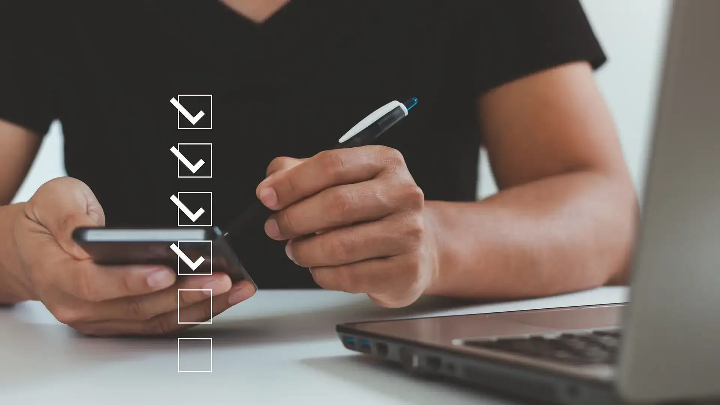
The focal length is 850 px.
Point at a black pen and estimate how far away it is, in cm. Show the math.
Pixel: (345, 141)
Edge pixels: (222, 235), (415, 98)
Size in the image = √((415 - 222)² + (235 - 98)²) = 237 px
True size ≈ 15.7 cm
Depth = focal length × true size / size in the image = 850 × 15.7 / 237 = 56.3 cm
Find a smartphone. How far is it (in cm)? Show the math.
Pixel: (163, 248)
Edge pixels: (72, 239), (240, 260)
Size in the image = √((240 - 72)² + (260 - 239)²) = 169 px
True size ≈ 8.8 cm
Depth = focal length × true size / size in the image = 850 × 8.8 / 169 = 44.3 cm
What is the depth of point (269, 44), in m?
0.754
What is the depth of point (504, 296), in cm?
61.9
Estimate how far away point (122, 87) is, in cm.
77.7
